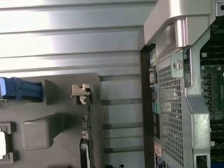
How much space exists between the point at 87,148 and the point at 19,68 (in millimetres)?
183

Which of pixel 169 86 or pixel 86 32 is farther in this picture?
pixel 86 32

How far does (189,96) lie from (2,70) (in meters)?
0.30

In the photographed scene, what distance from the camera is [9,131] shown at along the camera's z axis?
345 millimetres

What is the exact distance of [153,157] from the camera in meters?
0.35

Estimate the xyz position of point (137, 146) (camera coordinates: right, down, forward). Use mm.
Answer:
(42, 104, 370)

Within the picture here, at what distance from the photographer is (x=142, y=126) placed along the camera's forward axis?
14.67 inches

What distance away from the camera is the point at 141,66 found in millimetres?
362

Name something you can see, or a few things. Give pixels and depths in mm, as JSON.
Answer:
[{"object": "dark strip", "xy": [84, 159], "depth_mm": 286}]

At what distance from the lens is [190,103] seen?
216mm

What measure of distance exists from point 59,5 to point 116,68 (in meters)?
0.14

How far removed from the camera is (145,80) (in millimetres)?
360

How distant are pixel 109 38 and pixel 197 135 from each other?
0.745 feet

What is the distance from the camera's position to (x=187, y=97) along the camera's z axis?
222 millimetres

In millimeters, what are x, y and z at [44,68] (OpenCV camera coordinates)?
(-111, -26, 371)

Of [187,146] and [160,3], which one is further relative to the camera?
[160,3]

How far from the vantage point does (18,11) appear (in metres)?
0.38

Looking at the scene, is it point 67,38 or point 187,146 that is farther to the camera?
point 67,38
